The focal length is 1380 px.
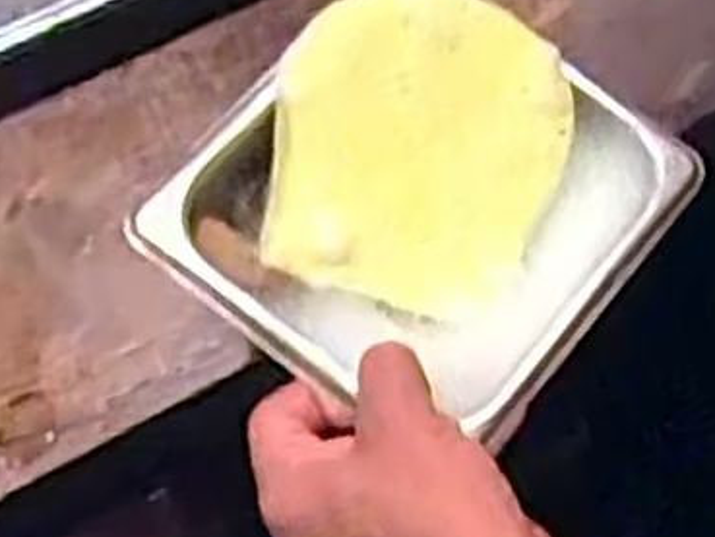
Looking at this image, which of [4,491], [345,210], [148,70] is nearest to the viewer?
[345,210]

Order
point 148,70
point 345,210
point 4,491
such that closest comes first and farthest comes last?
point 345,210 < point 4,491 < point 148,70

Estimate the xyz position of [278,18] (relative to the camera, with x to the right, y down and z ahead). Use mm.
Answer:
(-37, -121, 691)

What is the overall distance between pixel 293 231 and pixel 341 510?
0.116 meters

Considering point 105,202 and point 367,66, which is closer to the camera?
point 367,66

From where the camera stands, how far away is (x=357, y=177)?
53.2 cm

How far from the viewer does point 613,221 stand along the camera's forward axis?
551 mm

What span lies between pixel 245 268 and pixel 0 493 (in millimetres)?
165

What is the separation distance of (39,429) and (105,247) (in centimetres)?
8.9

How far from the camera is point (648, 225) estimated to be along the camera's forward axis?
54.2cm

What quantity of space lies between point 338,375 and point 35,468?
0.608 feet

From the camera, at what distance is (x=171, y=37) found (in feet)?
2.267

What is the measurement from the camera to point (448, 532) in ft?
1.464

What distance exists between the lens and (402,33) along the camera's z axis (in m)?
0.537

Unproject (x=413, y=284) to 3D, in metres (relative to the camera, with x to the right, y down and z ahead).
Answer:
(0.022, 0.006, 0.538)

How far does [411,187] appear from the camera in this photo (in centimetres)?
53.9

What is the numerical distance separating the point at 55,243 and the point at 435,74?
8.81 inches

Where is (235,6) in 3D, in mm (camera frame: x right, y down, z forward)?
(-58, -126, 689)

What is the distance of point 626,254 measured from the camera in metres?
0.537

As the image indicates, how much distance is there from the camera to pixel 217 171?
0.563 meters

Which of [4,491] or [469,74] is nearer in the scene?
[469,74]

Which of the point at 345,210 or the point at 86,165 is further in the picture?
the point at 86,165

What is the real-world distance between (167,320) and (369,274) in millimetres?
146
